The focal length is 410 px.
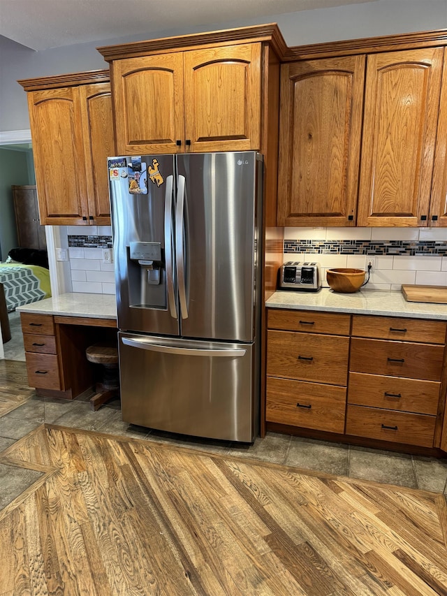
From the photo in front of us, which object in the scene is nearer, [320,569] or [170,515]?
[320,569]

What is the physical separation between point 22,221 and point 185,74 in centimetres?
689

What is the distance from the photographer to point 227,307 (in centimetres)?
231

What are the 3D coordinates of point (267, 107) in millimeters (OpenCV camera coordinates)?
(243, -1039, 2232)

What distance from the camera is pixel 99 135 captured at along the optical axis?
2848mm

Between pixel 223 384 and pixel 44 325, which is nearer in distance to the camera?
pixel 223 384

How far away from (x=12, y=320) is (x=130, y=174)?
13.1 ft

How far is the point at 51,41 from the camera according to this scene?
313cm

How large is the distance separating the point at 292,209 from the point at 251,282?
68cm

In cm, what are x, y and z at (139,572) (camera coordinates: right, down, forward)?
(-35, 113, 168)

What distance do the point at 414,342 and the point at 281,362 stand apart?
0.76 meters

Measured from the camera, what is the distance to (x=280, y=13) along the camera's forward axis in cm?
267

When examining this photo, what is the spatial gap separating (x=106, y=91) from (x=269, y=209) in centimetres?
142

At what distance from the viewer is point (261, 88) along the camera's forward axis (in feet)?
7.09

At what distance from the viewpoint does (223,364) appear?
2.38 metres

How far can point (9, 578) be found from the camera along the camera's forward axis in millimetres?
1654

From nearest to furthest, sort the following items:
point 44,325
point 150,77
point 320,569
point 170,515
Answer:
point 320,569 < point 170,515 < point 150,77 < point 44,325

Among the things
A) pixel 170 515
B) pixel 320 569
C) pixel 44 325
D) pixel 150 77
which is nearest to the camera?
pixel 320 569

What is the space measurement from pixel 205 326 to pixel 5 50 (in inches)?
117

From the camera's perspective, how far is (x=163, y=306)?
2473 millimetres

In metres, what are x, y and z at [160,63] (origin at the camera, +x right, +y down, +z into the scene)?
(-0.35, -1.32, 2.30)

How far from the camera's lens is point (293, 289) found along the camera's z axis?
9.02ft

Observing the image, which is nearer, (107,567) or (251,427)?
(107,567)
